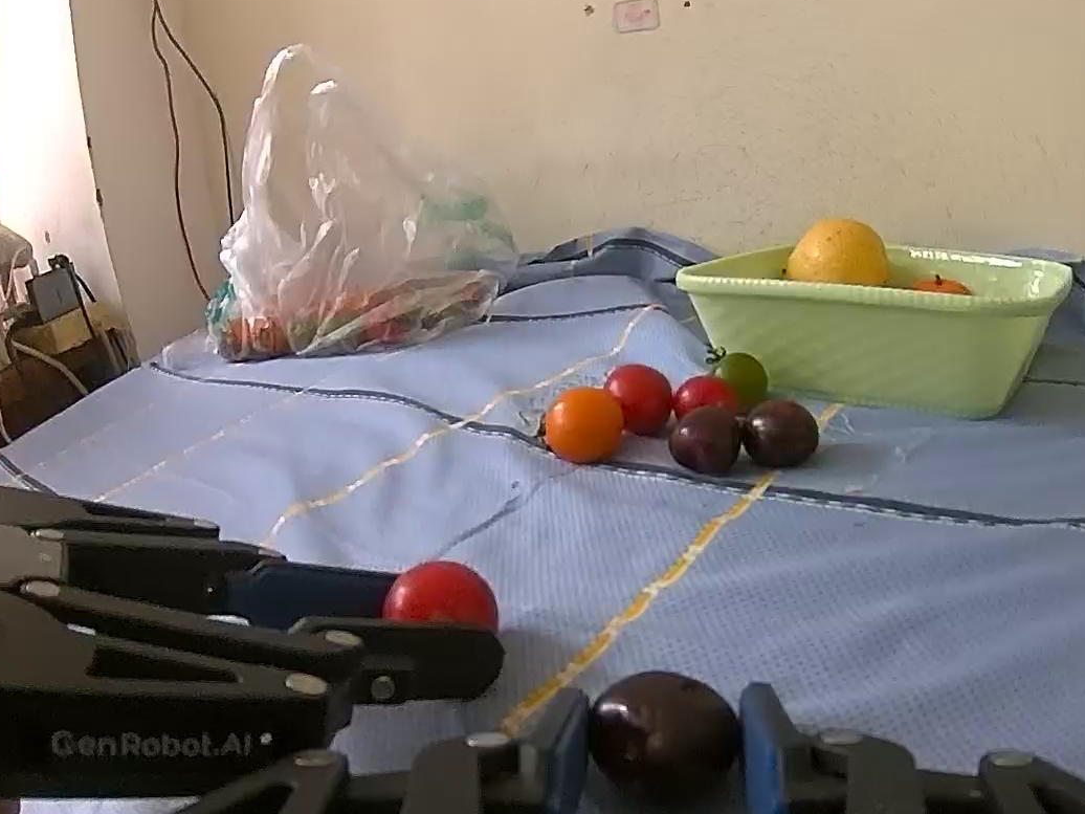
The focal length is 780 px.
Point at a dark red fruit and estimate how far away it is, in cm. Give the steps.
Pixel: (664, 737)
Opposite edges: (644, 796), (683, 677)
Apparent span = √((683 - 644)² + (796 - 677)²) = 125 px
Real span ≈ 2.3 cm
Depth = focal length × real span / apparent span = 780 × 2.3 / 125 = 14.4 cm
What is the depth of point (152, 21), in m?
0.600
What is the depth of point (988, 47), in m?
0.381
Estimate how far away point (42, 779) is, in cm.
8.3
